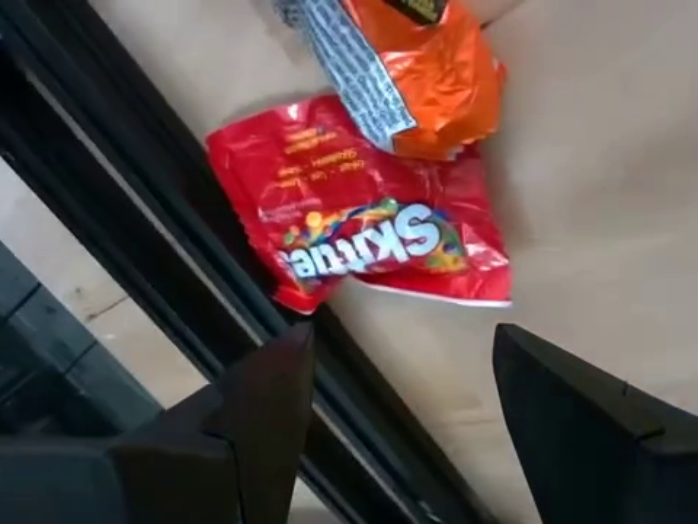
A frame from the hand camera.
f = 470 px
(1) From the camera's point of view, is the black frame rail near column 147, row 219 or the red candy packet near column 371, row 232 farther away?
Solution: black frame rail
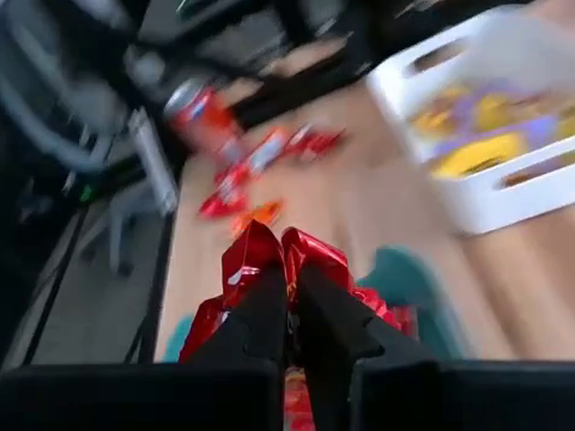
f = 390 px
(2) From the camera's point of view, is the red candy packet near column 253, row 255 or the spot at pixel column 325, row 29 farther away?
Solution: spot at pixel column 325, row 29
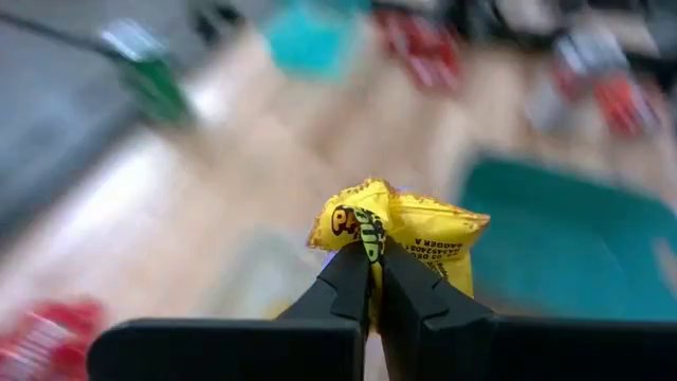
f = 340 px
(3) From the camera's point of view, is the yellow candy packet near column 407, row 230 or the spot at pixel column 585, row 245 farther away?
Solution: spot at pixel column 585, row 245
